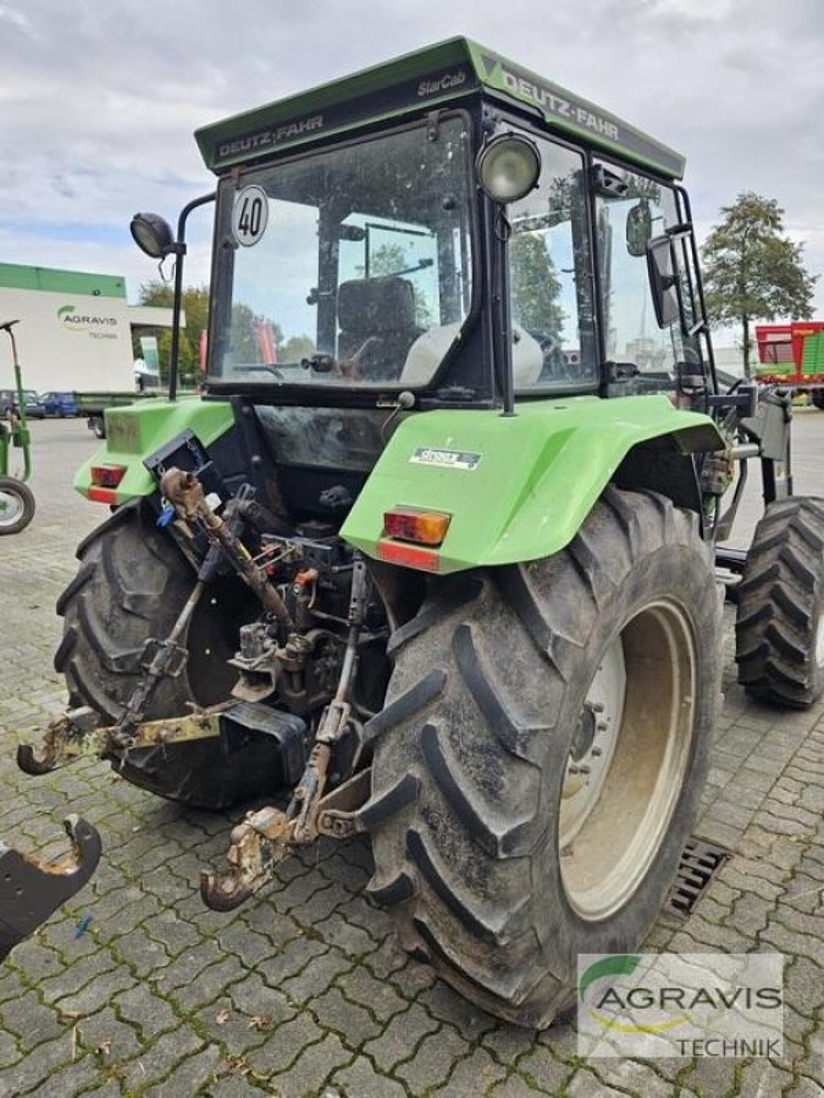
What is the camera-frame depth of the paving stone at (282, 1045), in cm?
204.7
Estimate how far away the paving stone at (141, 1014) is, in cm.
218.4
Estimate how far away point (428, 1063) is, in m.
1.991
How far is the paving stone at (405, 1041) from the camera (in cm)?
206.4
